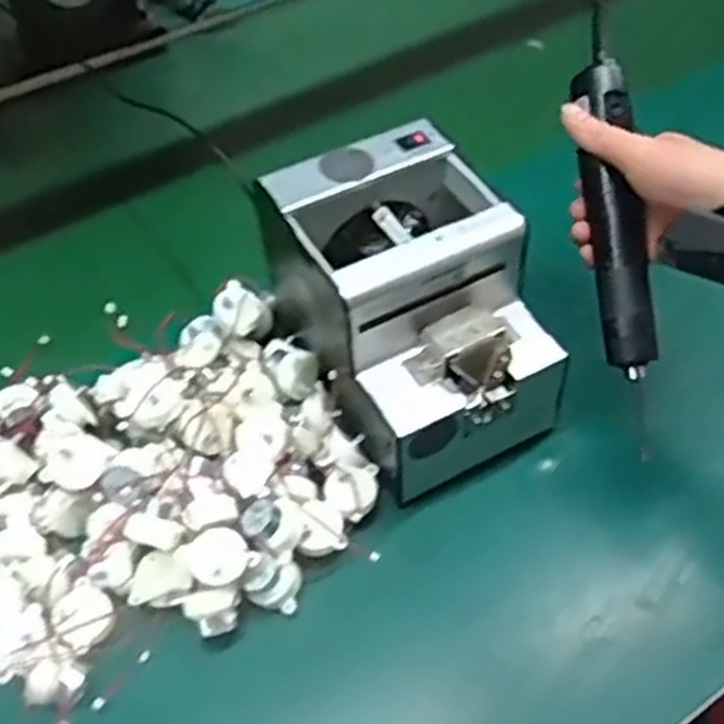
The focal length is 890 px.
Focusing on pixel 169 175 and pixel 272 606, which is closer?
pixel 272 606

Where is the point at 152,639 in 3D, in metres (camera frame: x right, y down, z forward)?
(-0.122, 0.161, 0.522)

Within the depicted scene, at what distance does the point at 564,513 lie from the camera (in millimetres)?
594

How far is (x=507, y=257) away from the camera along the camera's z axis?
1.789ft

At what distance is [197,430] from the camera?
56.6cm

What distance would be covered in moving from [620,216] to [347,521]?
0.261 meters

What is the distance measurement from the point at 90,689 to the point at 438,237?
1.076 ft

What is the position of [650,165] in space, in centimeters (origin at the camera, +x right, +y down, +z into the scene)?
(17.6, -12.0, 54.0)

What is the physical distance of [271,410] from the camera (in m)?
0.565

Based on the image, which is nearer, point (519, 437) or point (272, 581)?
point (272, 581)

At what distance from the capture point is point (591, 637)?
1.699ft

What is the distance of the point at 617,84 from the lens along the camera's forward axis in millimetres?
571

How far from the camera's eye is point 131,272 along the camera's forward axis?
29.93 inches

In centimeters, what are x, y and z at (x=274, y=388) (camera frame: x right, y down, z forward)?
(-5.7, 1.8, 58.7)

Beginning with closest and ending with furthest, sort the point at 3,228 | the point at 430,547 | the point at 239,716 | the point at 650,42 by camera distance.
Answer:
the point at 239,716
the point at 430,547
the point at 3,228
the point at 650,42

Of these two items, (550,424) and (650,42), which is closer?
(550,424)

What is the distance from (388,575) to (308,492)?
0.238ft

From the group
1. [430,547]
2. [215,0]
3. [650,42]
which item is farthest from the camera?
[650,42]

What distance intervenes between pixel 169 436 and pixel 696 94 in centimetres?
87.2

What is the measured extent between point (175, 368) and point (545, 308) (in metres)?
0.368

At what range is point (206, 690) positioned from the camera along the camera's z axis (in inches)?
20.25

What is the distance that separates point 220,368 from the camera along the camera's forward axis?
2.024 ft

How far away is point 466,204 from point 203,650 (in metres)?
0.320
